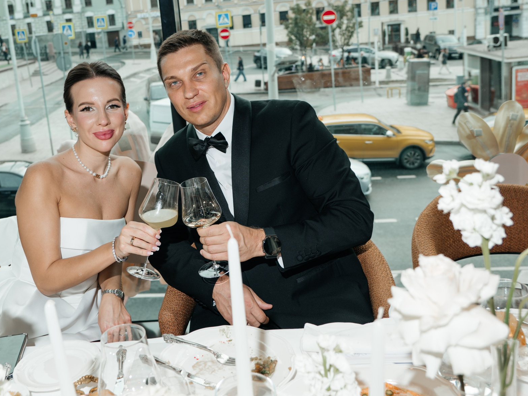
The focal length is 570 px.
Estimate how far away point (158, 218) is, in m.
1.211
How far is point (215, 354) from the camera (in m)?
1.077
